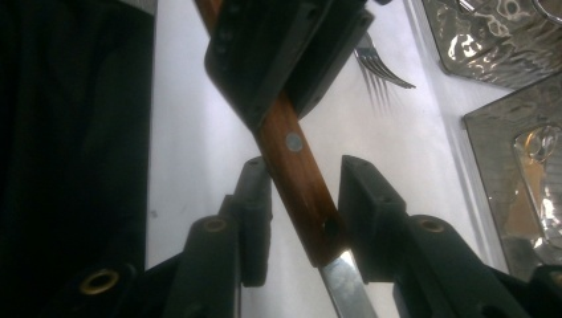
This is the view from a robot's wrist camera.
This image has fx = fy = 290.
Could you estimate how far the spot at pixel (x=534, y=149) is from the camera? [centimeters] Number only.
20.1

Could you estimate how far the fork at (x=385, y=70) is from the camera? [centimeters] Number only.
22.5

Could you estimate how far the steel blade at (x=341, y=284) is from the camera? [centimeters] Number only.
8.2

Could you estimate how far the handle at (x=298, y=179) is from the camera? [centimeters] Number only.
8.3

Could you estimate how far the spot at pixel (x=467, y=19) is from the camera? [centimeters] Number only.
24.1

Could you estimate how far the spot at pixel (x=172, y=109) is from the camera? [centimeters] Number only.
14.0

